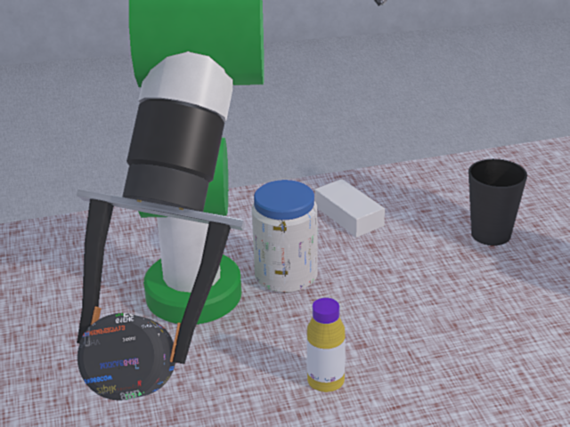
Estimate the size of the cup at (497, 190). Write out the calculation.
True span: about 11.8 cm
Opposite edges: (497, 158), (497, 245)
Span in the image = 245 - 158 = 87 px
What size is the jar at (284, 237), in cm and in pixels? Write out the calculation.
True span: about 14.4 cm
Opposite edges: (283, 180), (285, 292)
Span in the image = sqrt((285 - 283)^2 + (292 - 180)^2) = 112 px
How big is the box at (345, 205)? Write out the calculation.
True span: about 10.6 cm
Opposite edges: (320, 188), (378, 228)
Span in the image = sqrt((378 - 320)^2 + (228 - 188)^2) = 70 px
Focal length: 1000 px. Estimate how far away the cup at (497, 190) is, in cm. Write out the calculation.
Distance from the camera = focal length * true span / span in the image = 1000 * 11.8 / 87 = 135.6 cm
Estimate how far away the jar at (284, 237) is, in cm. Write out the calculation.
Distance from the camera = focal length * true span / span in the image = 1000 * 14.4 / 112 = 128.6 cm
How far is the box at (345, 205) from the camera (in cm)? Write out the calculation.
Distance from the camera = focal length * true span / span in the image = 1000 * 10.6 / 70 = 151.4 cm
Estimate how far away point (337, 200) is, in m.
1.414
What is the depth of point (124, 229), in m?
1.421
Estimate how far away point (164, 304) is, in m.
1.223
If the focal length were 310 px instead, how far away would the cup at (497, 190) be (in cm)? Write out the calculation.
Distance from the camera = focal length * true span / span in the image = 310 * 11.8 / 87 = 42.0 cm
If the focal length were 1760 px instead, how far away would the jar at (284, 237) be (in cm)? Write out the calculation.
Distance from the camera = focal length * true span / span in the image = 1760 * 14.4 / 112 = 226.3 cm
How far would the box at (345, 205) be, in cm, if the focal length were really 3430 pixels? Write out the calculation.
Distance from the camera = focal length * true span / span in the image = 3430 * 10.6 / 70 = 519.4 cm
